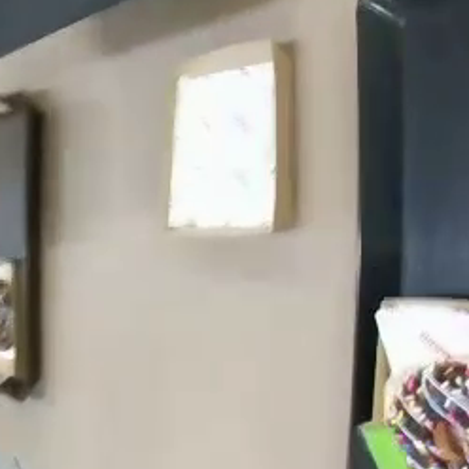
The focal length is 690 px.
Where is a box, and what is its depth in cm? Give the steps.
Position in the image: (231, 182)
Endpoints: (230, 46), (230, 235)
Apparent size = 235 - 46 = 189 px
Real size ~ 15.0 cm
Depth = focal length * real size / apparent size = 690 * 15.0 / 189 = 54.8 cm
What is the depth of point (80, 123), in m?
0.757
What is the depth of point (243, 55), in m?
0.509
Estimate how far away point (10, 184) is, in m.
0.900
